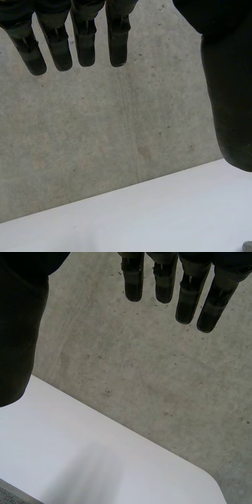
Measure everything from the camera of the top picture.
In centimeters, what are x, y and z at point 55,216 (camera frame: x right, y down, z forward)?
(-20.2, 26.3, 58.6)

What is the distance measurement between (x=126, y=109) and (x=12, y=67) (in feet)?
1.191

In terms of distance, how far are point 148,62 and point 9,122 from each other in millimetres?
476

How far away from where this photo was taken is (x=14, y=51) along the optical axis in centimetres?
58.6

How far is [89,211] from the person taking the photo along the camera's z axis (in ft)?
1.923

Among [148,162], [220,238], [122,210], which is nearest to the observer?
[220,238]

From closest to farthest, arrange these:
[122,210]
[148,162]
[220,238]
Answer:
[220,238], [122,210], [148,162]

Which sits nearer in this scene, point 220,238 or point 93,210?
point 220,238

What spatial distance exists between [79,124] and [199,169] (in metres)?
0.448

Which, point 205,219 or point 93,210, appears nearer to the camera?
point 205,219

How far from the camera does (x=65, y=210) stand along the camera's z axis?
0.616m

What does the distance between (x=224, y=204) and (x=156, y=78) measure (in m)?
0.433

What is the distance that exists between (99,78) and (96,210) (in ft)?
1.316

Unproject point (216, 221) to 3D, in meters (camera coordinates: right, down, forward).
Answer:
(0.202, 0.212, 0.453)

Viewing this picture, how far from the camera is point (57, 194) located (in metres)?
0.646

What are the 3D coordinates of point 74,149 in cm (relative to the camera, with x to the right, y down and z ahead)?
(-16.4, 7.4, 65.0)

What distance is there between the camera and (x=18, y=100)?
0.598m

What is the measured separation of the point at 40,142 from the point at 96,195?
0.246 metres

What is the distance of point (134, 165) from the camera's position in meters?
0.706

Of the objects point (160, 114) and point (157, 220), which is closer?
point (157, 220)

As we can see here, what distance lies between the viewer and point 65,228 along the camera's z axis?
524 mm

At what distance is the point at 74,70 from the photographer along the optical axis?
63.4 centimetres

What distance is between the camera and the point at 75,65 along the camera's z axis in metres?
0.633
